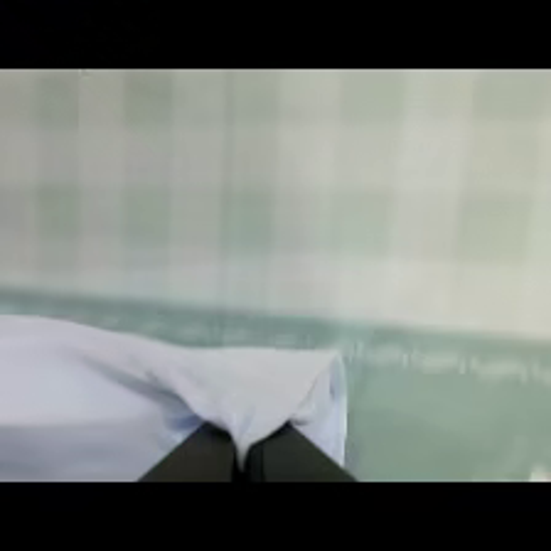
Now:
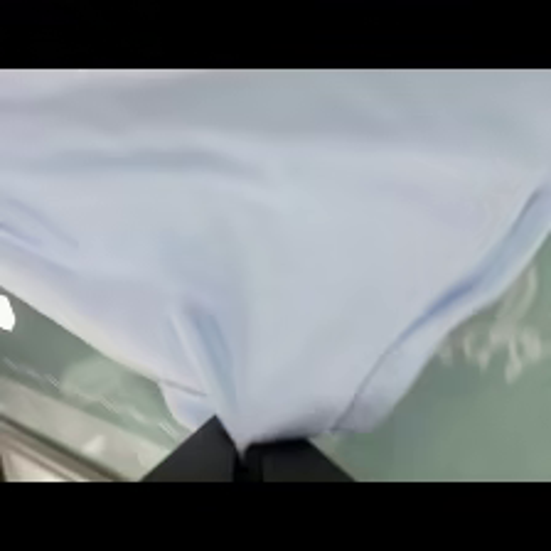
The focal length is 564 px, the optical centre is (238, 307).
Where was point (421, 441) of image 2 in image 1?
out of view
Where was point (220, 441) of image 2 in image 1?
on the gripper
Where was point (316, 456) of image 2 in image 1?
on the gripper
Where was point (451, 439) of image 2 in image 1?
out of view
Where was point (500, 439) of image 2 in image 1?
out of view
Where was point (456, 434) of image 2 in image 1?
out of view
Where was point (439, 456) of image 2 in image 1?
out of view
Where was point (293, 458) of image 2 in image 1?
on the gripper
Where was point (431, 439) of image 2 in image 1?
out of view
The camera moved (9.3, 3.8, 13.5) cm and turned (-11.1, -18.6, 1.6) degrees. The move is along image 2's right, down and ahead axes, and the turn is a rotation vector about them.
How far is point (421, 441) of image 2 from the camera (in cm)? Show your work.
In image 1: out of view, so can't triangulate
Depth ≈ 28.7 cm
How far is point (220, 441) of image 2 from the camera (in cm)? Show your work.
In image 1: it moves with the camera, so can't triangulate
Depth ≈ 15.6 cm
